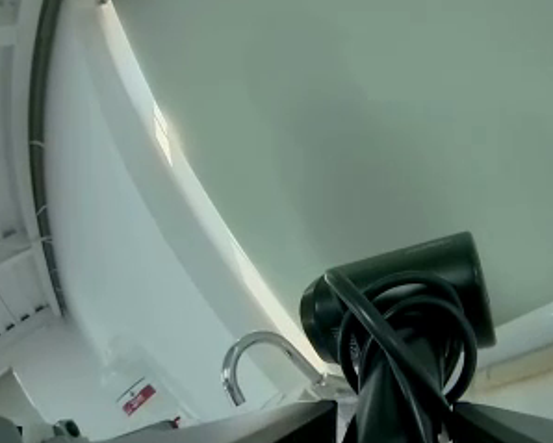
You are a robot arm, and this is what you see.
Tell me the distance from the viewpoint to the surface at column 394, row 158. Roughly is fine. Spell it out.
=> forty-seven centimetres
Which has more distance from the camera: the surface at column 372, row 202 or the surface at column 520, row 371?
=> the surface at column 372, row 202
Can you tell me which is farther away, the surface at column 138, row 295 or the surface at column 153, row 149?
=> the surface at column 138, row 295
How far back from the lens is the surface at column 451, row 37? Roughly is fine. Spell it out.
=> thirty-five centimetres
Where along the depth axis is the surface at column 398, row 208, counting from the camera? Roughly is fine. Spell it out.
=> forty-nine centimetres
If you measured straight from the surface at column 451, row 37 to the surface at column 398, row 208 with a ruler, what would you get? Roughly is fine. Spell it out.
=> thirty-one centimetres
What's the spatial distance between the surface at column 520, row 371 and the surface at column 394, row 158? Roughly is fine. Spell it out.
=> forty-one centimetres
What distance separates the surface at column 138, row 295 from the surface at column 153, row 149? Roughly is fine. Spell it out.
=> sixty-four centimetres
